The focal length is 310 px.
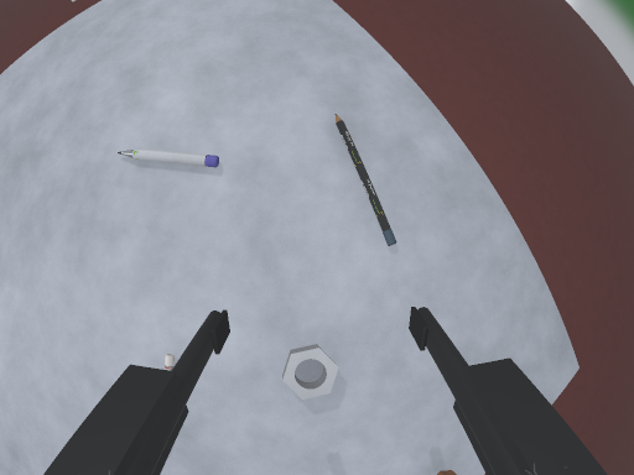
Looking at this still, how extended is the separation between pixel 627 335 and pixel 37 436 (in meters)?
2.608

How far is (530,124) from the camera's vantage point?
4.504ft

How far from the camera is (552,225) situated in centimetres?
125.1

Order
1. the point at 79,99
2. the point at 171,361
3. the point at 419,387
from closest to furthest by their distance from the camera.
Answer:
the point at 171,361
the point at 419,387
the point at 79,99

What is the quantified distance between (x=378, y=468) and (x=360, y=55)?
1.429ft

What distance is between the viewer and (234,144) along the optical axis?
0.887ft

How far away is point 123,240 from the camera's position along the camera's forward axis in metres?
0.241

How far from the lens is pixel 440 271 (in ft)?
0.875

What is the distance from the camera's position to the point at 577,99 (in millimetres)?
1530

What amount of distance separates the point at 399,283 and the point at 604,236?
2007mm

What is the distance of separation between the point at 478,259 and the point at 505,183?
1.265 meters

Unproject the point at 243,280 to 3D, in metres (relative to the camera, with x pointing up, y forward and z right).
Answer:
(-0.035, 0.247, -0.061)

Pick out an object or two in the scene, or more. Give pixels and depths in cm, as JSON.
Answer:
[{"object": "pencil", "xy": [365, 182], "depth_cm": 26.7}, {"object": "pen", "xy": [172, 157], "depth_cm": 25.1}, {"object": "nut", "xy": [316, 385], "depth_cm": 22.3}]

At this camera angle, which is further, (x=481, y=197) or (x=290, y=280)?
(x=481, y=197)

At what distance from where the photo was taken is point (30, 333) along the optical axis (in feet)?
0.682

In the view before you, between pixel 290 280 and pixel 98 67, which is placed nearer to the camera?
pixel 290 280

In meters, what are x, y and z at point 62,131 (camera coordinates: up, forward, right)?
(0.123, 0.254, -0.297)

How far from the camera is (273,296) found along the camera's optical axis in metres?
0.247
